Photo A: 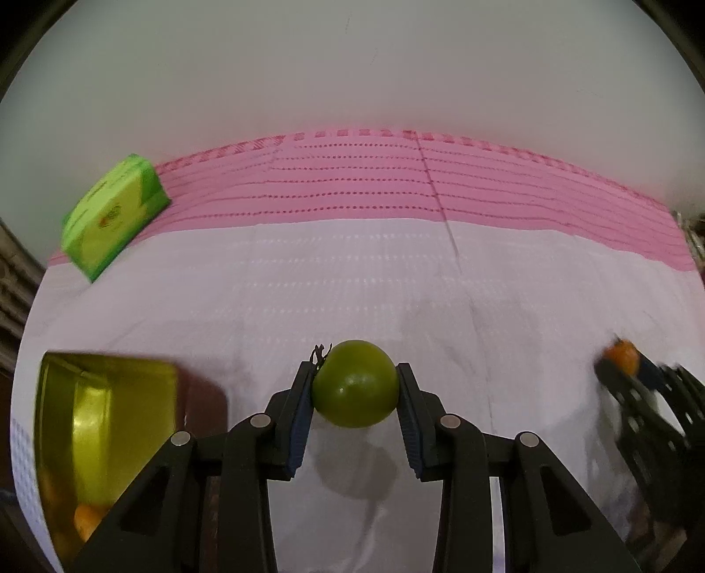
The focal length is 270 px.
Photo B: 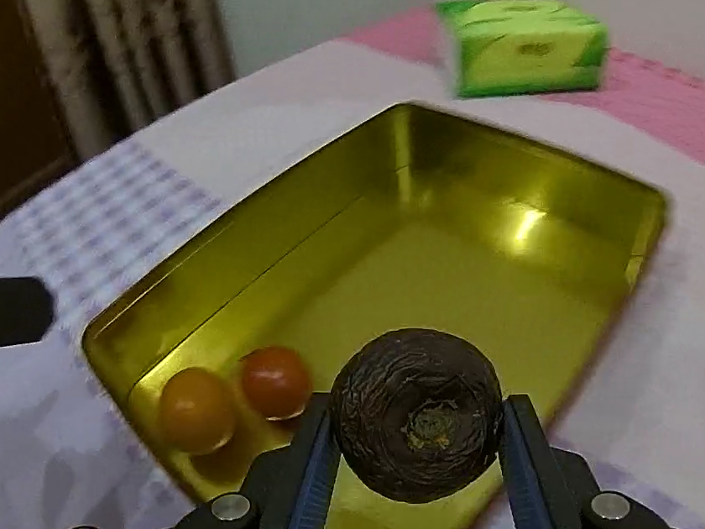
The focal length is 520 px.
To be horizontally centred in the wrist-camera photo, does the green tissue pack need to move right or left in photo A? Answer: Right.
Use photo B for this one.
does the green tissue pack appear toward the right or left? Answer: Right.
